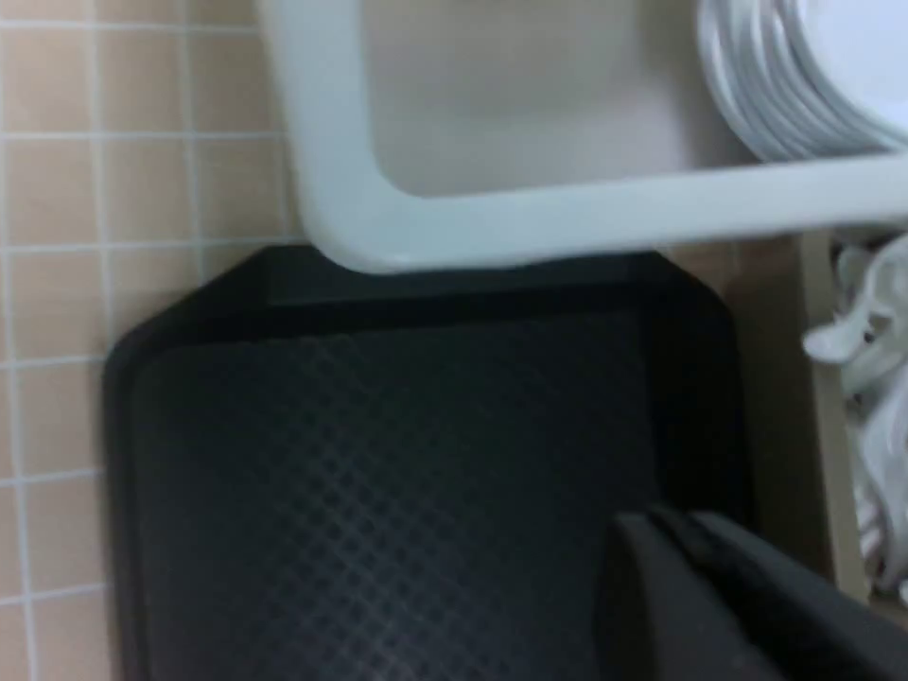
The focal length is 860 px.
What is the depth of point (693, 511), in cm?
43.0
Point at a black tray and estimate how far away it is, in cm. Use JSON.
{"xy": [391, 436], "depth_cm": 39.2}
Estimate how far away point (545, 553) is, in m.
0.408
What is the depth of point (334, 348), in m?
0.389
